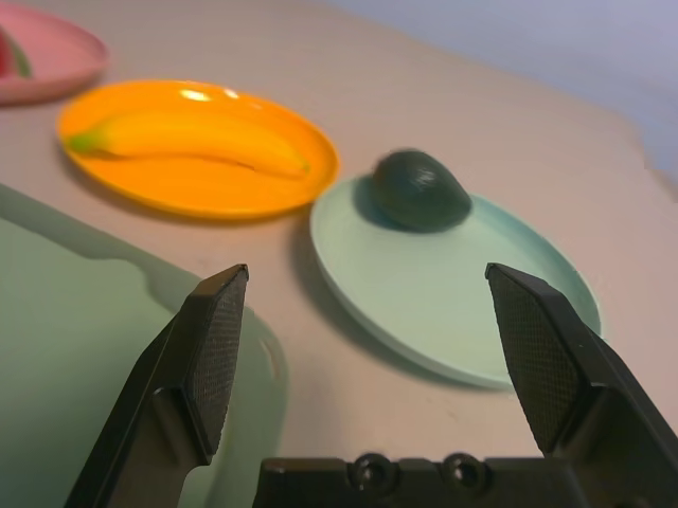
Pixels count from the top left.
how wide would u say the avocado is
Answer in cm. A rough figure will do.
7 centimetres
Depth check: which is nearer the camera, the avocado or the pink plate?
The avocado
